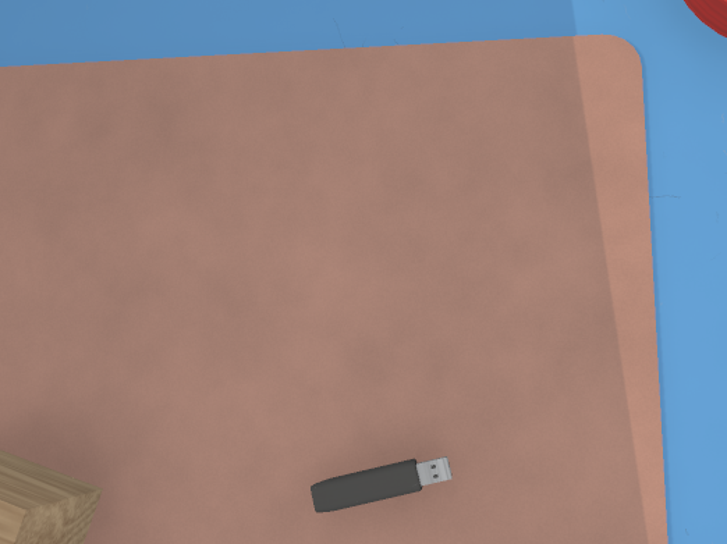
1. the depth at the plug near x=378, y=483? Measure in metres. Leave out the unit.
0.257
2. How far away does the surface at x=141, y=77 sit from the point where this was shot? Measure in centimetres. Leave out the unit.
31.3
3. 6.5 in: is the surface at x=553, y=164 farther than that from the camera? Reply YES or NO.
YES.
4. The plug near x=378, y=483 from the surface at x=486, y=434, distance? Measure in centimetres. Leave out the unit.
4.6
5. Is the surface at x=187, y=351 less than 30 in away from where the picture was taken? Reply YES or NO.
YES.
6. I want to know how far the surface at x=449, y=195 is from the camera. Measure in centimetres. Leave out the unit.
28.4
